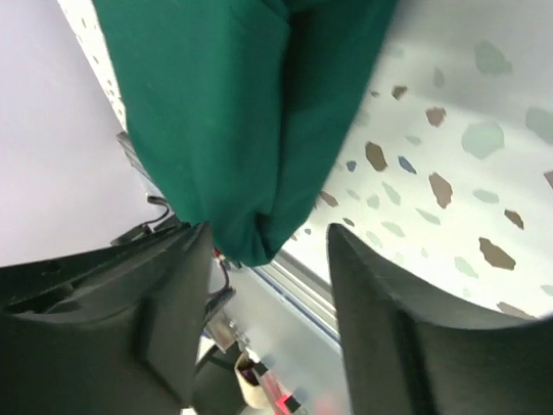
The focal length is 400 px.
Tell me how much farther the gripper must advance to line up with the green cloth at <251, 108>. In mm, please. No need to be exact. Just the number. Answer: 44
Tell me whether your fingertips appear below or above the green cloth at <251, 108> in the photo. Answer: below
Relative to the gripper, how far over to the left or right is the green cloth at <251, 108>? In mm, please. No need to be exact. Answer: 7 left
